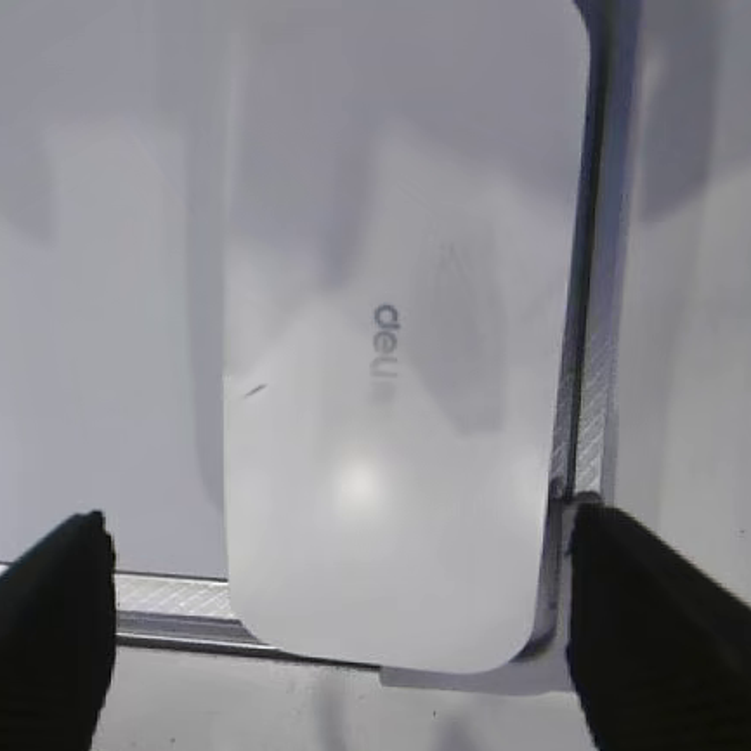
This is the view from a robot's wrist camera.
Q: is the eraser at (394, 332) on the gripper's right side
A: yes
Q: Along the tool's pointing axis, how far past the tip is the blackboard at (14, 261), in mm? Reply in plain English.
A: Moving straight along its axis, the tool tip reaches the level of the blackboard at (14, 261) after 97 mm.
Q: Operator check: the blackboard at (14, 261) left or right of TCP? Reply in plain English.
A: To bring the tool in line with the blackboard at (14, 261), nudge it left.
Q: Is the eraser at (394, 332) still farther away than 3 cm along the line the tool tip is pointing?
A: yes
